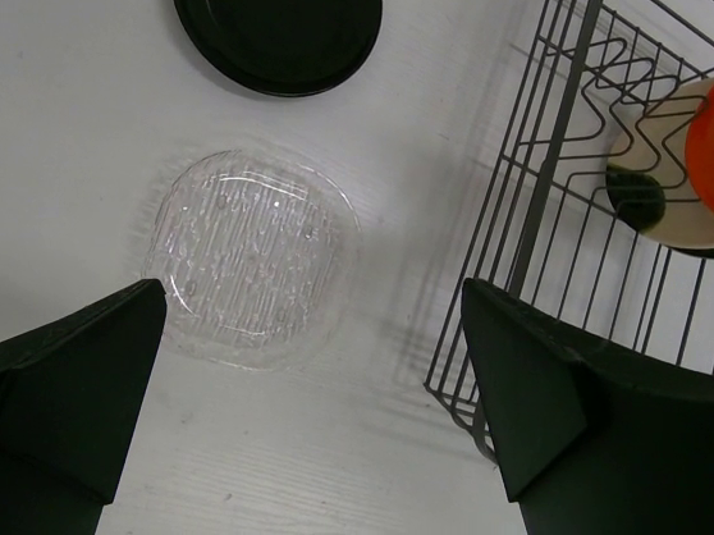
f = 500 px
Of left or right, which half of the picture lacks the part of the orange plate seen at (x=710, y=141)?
Left
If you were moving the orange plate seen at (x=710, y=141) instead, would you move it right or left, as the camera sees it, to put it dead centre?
Left
